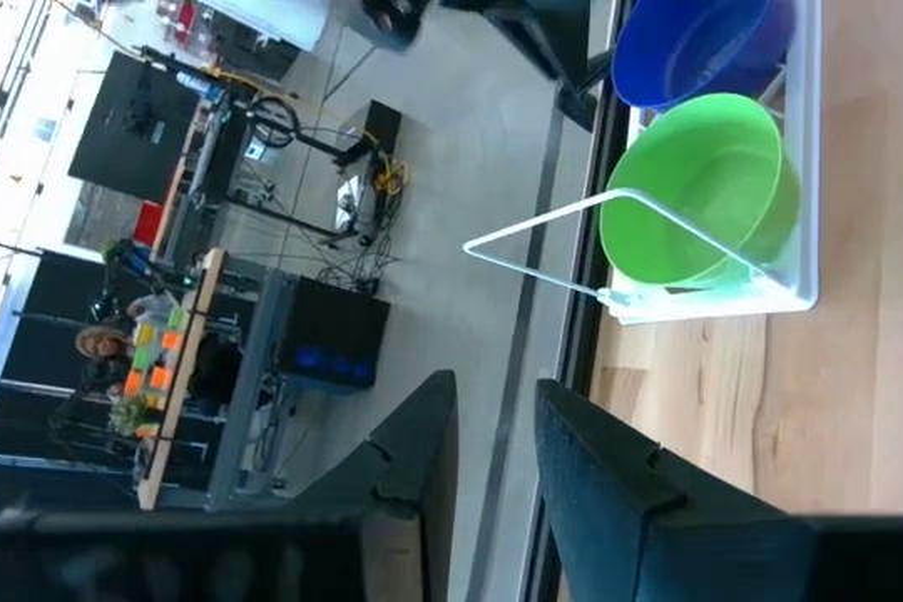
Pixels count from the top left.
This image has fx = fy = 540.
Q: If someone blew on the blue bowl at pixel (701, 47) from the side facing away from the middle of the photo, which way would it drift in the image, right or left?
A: left
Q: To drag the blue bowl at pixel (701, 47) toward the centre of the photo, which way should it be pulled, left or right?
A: left
